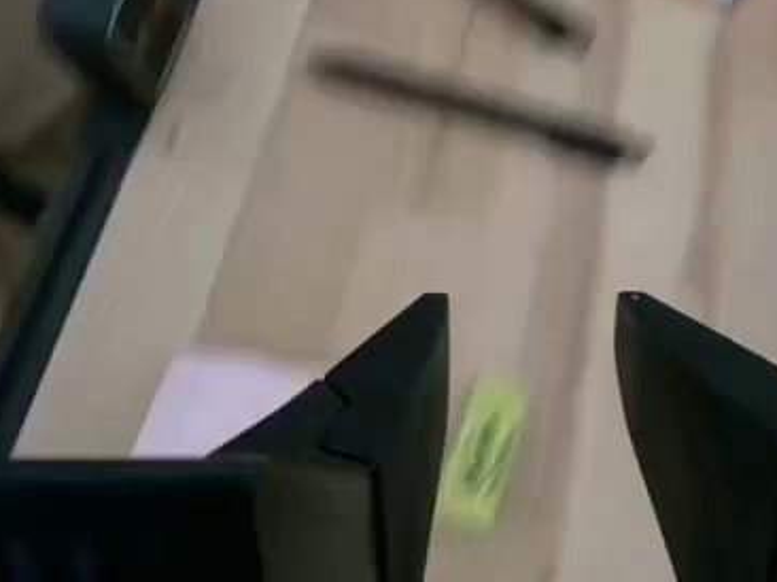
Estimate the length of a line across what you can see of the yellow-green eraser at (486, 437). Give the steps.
Actual span ≈ 5.0 cm
Endpoints: (460, 523), (504, 381)
Span in pixels = √((504 − 460)² + (523 − 381)²) = 149 px
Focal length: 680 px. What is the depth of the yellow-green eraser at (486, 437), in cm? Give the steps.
Depth = focal length × actual span / span in pixels = 680 × 5.0 / 149 = 22.8 cm
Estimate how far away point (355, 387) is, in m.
0.072
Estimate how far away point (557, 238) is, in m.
0.269
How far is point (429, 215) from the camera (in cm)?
26.5
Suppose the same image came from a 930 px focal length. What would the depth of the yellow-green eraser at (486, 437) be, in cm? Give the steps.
Depth = focal length × actual span / span in pixels = 930 × 5.0 / 149 = 31.2 cm
